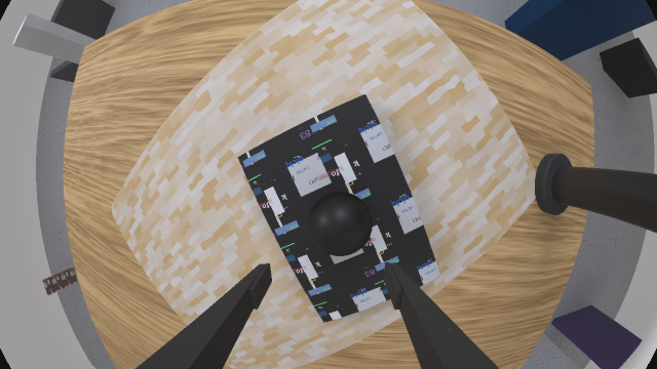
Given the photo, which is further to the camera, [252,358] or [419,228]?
[252,358]

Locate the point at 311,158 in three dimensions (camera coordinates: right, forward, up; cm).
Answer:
(-1.7, 22.4, 2.6)

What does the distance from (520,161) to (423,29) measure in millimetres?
212

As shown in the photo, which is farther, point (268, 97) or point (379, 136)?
point (268, 97)

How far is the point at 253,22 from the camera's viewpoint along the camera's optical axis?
235 millimetres

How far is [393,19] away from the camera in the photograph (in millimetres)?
223

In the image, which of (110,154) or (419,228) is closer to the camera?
(419,228)

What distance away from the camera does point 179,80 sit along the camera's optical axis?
0.249 metres

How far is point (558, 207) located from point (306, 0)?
44.9cm

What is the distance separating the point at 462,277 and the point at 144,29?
645mm

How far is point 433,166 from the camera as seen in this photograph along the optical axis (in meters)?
0.237

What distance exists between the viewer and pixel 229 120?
24.8 centimetres

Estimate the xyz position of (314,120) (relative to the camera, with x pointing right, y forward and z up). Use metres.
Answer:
(-0.014, 0.220, 0.063)

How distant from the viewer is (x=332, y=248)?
17.6 cm

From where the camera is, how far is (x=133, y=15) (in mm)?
1015

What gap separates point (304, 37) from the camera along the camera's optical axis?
0.765ft

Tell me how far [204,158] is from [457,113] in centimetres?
31.0
